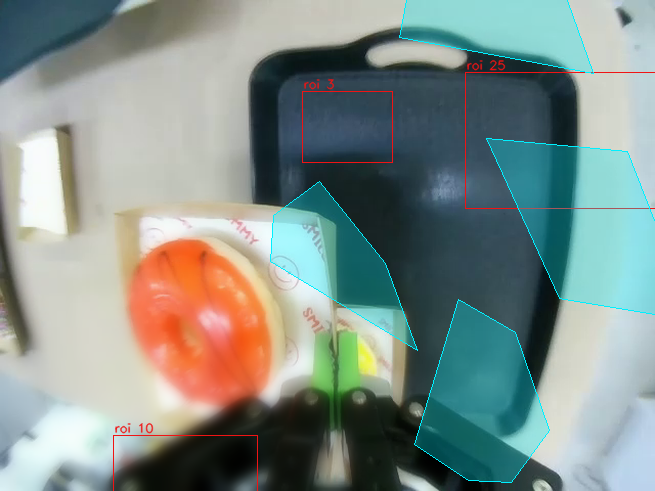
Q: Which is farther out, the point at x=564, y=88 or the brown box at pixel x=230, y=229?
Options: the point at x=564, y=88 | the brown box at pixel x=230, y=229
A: the point at x=564, y=88
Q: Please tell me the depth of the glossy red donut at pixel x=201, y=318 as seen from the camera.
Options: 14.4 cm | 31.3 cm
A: 14.4 cm
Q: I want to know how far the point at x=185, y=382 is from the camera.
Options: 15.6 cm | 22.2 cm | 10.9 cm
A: 15.6 cm
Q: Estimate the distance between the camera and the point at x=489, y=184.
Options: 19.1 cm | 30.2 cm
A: 30.2 cm
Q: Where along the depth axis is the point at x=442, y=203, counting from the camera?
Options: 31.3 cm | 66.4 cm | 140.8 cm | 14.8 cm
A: 31.3 cm
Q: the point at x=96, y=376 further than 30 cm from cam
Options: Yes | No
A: Yes
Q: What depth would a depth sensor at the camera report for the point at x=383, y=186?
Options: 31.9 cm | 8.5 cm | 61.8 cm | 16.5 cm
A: 31.9 cm
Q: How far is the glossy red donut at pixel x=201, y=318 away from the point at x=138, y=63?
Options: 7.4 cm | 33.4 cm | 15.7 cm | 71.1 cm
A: 33.4 cm
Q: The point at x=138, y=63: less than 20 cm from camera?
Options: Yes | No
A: No
